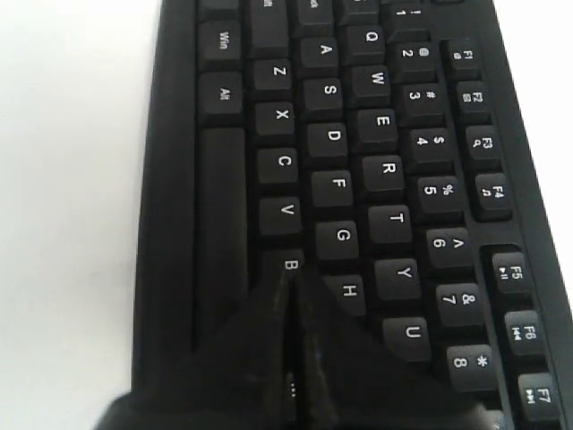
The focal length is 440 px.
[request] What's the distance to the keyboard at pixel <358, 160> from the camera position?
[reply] Close to 160 millimeters.
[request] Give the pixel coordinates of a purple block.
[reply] The camera can't see the purple block from here.
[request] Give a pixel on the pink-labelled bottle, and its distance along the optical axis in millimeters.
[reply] I don't see the pink-labelled bottle anywhere in the frame.
